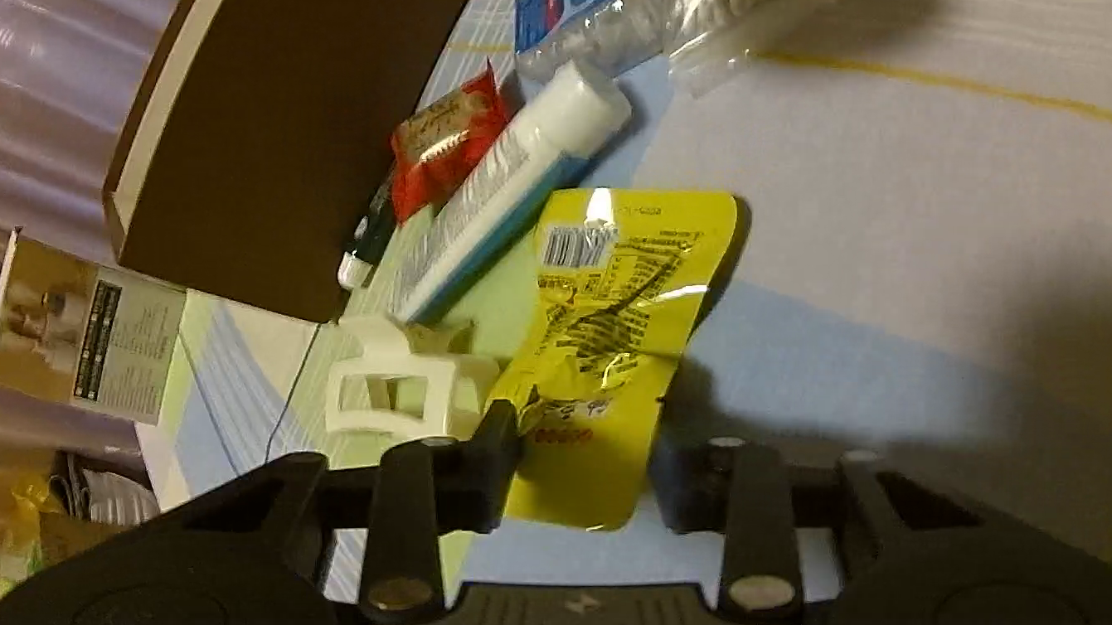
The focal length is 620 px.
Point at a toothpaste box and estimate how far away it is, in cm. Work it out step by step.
Location: (511, 186)
Endpoints: (475, 169), (532, 222)
Apparent size = √((532 - 475)² + (222 - 169)²) = 78 px
Actual size ≈ 2.7 cm
Distance = focal length × actual size / apparent size = 620 × 2.7 / 78 = 21.5 cm
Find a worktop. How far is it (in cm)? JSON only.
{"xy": [925, 235], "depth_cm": 13.7}
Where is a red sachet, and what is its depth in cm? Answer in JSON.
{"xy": [444, 136], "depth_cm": 24.0}
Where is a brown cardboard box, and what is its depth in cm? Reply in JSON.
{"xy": [328, 53], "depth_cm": 26.3}
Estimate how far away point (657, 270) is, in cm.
17.3
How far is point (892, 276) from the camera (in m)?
0.140
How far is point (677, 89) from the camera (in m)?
0.202
